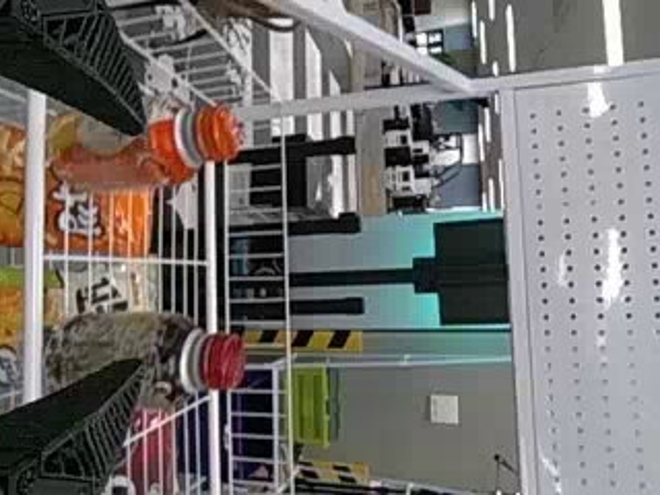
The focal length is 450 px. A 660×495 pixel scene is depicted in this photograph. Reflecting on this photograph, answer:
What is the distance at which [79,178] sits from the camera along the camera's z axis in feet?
1.027

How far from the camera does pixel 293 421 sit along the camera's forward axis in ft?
6.046

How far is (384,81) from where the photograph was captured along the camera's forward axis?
7392mm

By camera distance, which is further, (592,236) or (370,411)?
(370,411)

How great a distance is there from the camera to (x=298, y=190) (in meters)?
2.135

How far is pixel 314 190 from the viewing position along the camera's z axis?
2.330 meters

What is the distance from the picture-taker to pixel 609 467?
1.409ft

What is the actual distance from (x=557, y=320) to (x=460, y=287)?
93.0cm

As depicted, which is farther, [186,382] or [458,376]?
[458,376]

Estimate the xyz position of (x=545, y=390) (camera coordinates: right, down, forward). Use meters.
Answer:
(0.214, 0.143, 0.446)

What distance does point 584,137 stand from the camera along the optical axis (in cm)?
44.9

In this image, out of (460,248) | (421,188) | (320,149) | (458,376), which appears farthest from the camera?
(421,188)

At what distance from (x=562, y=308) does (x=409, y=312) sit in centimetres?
169.0

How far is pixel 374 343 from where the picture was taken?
6.960 feet

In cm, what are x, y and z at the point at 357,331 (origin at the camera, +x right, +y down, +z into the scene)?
(13.2, 39.7, 213.4)

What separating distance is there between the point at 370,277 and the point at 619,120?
0.985 meters

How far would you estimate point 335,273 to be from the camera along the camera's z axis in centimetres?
141.6

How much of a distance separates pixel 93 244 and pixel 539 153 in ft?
1.716

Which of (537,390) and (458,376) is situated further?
(458,376)

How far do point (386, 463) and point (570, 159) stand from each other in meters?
1.934

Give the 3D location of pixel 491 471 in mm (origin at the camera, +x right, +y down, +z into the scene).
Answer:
(695, 962, 1921)

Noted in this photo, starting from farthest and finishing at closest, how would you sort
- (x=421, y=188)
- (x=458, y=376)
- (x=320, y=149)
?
(x=421, y=188), (x=458, y=376), (x=320, y=149)

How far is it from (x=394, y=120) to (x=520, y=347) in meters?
8.731
